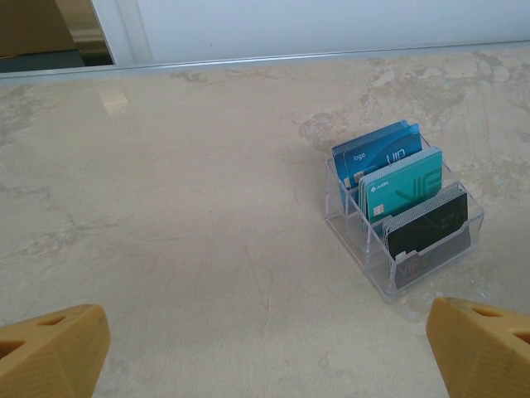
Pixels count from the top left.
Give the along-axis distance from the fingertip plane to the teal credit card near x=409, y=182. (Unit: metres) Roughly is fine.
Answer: Approximately 0.19 metres.
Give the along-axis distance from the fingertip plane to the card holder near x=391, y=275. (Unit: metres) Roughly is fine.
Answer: Approximately 0.14 metres.
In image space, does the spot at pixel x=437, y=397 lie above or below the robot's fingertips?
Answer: Below.
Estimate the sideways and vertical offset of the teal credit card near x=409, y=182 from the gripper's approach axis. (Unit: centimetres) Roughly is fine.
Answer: Right by 13 centimetres; down by 4 centimetres.
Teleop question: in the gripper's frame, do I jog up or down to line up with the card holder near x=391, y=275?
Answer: Down.
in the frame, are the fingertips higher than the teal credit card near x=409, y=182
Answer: No.
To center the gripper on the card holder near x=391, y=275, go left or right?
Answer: Right.
